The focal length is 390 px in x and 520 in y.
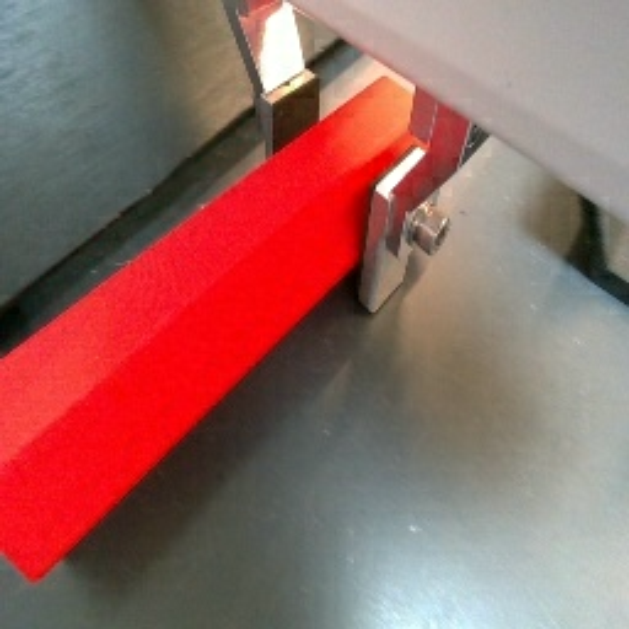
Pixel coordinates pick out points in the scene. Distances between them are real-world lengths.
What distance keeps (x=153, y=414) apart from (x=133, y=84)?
0.346ft

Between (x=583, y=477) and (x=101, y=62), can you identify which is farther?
(x=101, y=62)

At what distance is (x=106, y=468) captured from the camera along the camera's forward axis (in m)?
0.089

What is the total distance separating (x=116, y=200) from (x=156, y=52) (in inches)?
1.90

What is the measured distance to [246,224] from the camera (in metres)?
0.102

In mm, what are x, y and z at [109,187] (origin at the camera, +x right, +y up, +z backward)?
(-74, 36, -143)

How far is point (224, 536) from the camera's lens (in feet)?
0.341

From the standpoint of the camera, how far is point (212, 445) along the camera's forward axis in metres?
0.115

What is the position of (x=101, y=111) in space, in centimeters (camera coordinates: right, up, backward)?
(-7.6, 5.7, -14.2)

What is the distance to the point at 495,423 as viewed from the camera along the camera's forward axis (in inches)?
4.72

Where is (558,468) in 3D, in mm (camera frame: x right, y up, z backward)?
(75, -34, -114)

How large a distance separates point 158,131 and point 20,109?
44 millimetres

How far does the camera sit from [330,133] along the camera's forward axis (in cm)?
12.0

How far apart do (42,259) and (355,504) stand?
0.396 feet

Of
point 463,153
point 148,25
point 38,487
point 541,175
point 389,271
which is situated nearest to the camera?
point 38,487

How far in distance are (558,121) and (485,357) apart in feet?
0.279

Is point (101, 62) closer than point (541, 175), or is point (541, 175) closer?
point (101, 62)

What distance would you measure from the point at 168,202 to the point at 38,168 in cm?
4.5

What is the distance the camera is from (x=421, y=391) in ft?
0.408

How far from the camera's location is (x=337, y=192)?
111 mm

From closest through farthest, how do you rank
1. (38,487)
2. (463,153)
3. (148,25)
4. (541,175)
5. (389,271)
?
(38,487)
(463,153)
(389,271)
(148,25)
(541,175)

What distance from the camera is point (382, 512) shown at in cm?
10.8
